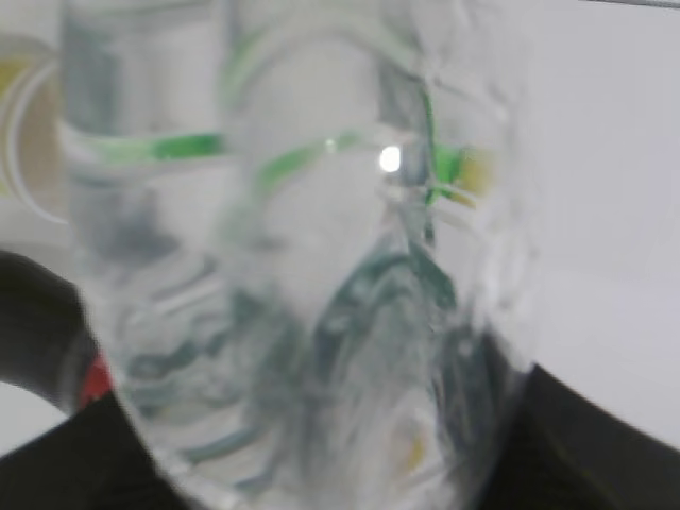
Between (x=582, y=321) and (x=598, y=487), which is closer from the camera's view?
(x=598, y=487)

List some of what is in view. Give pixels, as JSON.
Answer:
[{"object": "clear ribbed bottle", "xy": [308, 276]}]

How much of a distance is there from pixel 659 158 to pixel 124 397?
0.43 m

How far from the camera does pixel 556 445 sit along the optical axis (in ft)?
0.22

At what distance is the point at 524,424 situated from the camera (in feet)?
0.24

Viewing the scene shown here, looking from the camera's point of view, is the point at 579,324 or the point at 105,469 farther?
the point at 579,324

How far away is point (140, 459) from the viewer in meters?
0.07

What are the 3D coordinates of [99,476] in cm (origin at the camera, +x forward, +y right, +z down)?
(6.1, -2.8, 2.8)

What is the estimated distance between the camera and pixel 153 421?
0.246ft

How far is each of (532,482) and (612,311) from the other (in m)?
0.41

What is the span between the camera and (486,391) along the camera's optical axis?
8.8 cm

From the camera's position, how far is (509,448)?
77 mm

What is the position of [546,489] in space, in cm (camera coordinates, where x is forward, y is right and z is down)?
(6.4, 2.5, 3.1)

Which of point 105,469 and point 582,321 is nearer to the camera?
point 105,469

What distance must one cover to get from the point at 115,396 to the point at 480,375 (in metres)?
0.06

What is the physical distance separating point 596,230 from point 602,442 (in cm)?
39.1

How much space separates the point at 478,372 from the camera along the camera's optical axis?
9.2 centimetres

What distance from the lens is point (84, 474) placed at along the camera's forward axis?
61 millimetres
